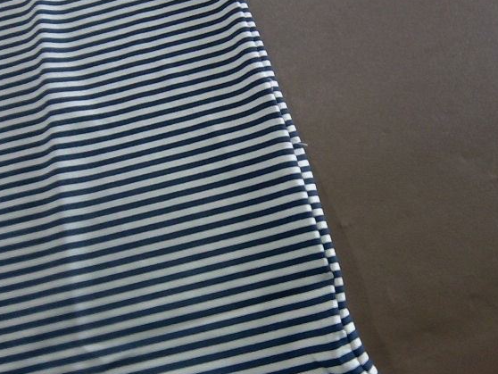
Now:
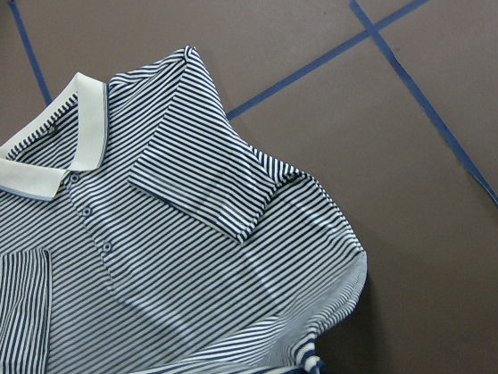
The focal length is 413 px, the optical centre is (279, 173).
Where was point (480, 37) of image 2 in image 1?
out of view
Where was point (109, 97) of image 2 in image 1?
out of view
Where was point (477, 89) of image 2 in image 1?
out of view
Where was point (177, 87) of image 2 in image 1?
out of view
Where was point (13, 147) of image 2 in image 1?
out of view
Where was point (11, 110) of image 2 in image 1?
out of view
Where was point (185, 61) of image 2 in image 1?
out of view
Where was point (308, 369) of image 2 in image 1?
moved
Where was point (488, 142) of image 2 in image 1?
out of view
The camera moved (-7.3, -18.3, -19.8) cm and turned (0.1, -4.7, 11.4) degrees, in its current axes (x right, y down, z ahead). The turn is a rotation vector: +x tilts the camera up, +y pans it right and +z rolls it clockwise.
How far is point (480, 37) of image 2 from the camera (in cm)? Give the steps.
Same point in image 1: out of view, so can't triangulate
Depth by eye ≈ 45.2 cm
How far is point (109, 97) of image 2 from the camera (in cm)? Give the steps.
Same point in image 1: out of view, so can't triangulate
Depth by eye ≈ 51.8 cm
